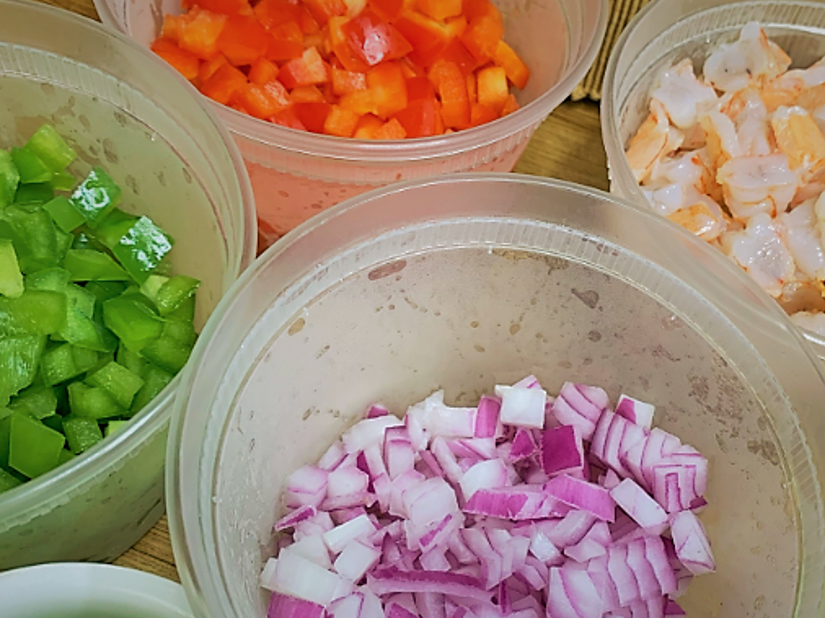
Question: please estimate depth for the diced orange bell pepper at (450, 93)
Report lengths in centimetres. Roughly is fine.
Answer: 26 centimetres

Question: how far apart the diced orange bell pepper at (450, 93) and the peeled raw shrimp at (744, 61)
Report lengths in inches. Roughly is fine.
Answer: 3 inches

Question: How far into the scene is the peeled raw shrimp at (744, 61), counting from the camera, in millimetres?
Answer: 279 millimetres

